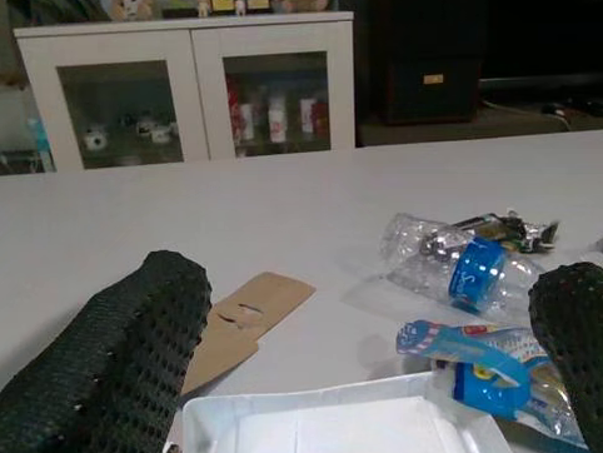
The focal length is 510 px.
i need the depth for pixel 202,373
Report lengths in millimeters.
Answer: 301mm
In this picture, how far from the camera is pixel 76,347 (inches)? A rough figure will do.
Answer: 3in
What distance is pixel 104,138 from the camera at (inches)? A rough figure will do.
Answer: 48in
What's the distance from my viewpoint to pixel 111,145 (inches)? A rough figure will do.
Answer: 48in
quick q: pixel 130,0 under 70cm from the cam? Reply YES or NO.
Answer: NO
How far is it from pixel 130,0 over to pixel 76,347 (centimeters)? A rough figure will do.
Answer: 138cm
